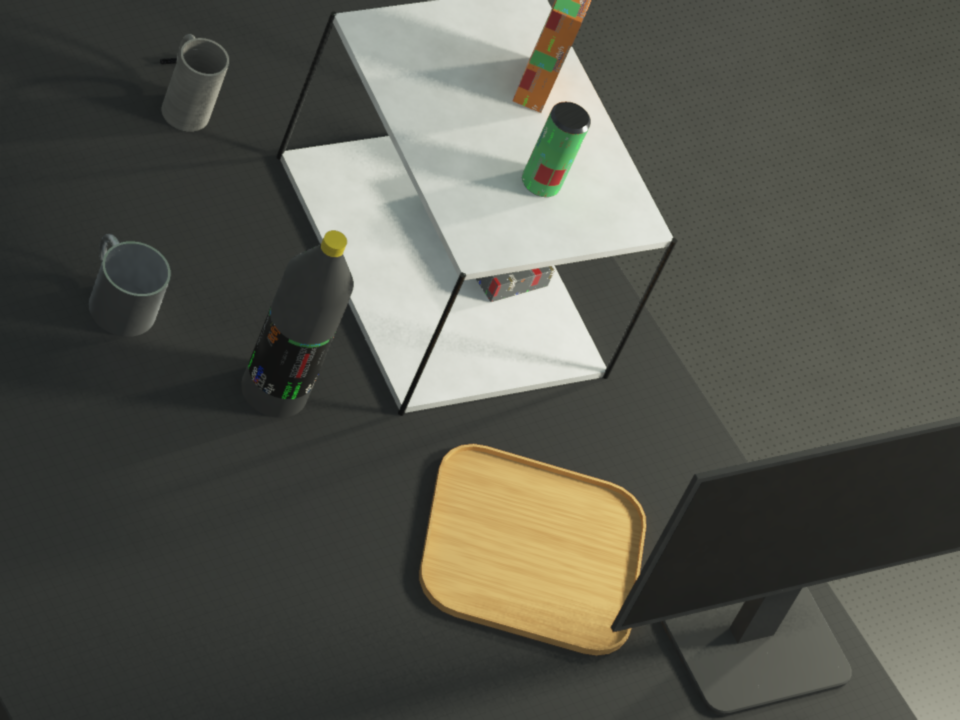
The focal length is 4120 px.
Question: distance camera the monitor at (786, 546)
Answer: 16.5 feet.

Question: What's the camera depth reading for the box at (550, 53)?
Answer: The box at (550, 53) sits about 17.2 feet away.

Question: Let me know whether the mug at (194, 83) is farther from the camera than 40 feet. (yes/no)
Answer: No.

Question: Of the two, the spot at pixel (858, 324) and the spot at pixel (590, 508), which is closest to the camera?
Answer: The spot at pixel (590, 508) is in front.

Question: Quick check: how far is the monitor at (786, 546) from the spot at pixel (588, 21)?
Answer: Roughly 7.0 feet.

